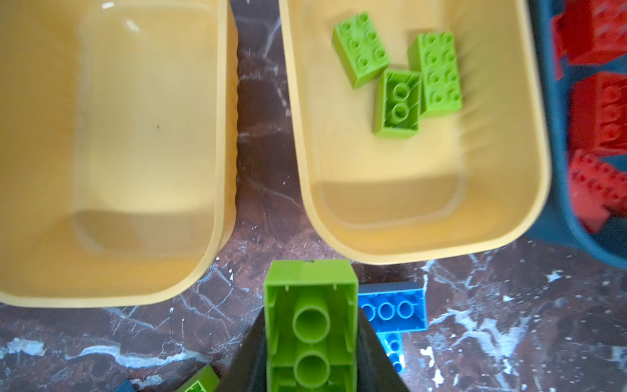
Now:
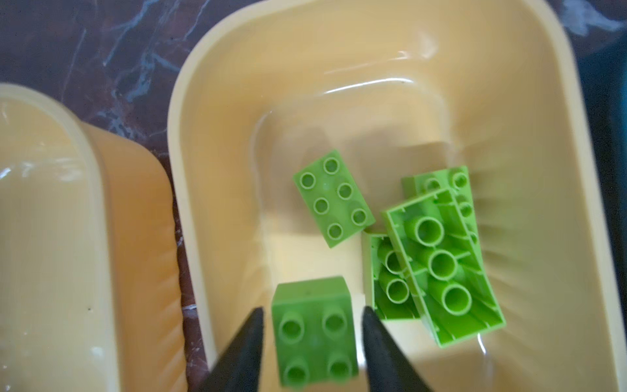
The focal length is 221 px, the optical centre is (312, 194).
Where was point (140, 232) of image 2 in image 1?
[232, 27]
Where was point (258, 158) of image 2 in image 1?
[305, 22]
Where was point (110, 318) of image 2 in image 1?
[224, 49]
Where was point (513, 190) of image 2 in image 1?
[481, 33]
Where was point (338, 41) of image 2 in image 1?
out of view
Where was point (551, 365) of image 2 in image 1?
[501, 140]
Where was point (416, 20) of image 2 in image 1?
out of view
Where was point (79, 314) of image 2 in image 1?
[148, 127]
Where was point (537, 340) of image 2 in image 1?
[493, 131]
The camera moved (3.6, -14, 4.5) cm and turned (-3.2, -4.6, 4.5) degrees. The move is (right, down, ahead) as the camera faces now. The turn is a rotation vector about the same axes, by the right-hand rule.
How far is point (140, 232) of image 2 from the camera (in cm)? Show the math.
Match in image 1: (232, 27)
Lens distortion: small, but non-square pixels can throw off triangulation
Depth by eye ≈ 11.7 cm
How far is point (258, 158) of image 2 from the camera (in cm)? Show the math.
Match in image 1: (305, 22)
Lens distortion: small, but non-square pixels can throw off triangulation
Depth by eye ≈ 15.4 cm
